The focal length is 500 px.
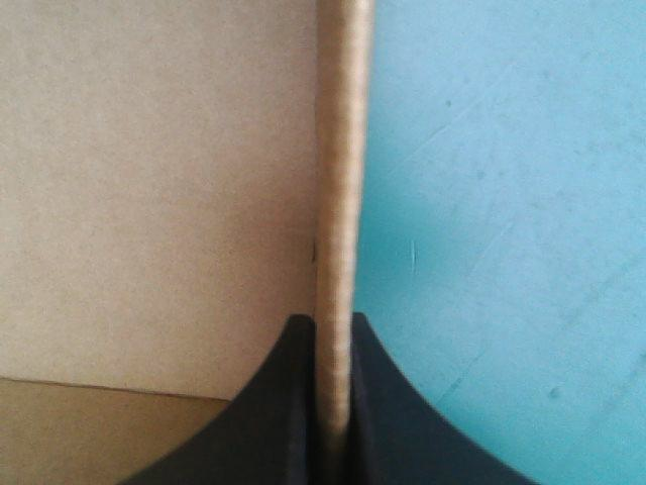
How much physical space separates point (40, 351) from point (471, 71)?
190 millimetres

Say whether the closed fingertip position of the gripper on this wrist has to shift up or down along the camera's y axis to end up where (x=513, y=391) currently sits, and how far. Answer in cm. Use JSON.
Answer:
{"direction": "down", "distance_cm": 3.3}

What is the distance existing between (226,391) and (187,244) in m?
0.060

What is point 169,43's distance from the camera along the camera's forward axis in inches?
6.55

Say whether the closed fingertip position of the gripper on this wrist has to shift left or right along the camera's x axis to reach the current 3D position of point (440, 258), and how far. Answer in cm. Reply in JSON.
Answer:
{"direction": "right", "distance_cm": 4.2}

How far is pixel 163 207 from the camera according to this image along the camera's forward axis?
0.177 metres

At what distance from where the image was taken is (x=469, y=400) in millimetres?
191

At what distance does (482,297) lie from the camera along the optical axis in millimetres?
183

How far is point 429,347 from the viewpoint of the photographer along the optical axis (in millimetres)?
188

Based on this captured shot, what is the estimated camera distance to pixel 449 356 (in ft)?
0.616

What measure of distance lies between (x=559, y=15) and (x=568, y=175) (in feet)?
0.173

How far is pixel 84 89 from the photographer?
0.559ft

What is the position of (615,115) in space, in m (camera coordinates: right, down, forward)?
(0.098, -0.035, 0.169)

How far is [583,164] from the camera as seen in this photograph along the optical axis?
0.172 m

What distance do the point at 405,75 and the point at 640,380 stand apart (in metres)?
0.141

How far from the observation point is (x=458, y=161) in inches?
6.88

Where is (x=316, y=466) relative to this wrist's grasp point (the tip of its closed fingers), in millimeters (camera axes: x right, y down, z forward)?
(-2, 14, -28)

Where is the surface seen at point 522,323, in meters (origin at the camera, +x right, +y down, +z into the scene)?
(0.074, 0.038, 0.184)

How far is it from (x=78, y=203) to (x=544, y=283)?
0.169m

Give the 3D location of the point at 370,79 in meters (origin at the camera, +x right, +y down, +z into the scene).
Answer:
(0.016, -0.046, 0.165)

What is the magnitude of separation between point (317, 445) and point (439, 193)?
4.18 inches

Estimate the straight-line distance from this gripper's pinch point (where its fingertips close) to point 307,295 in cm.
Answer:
6.2
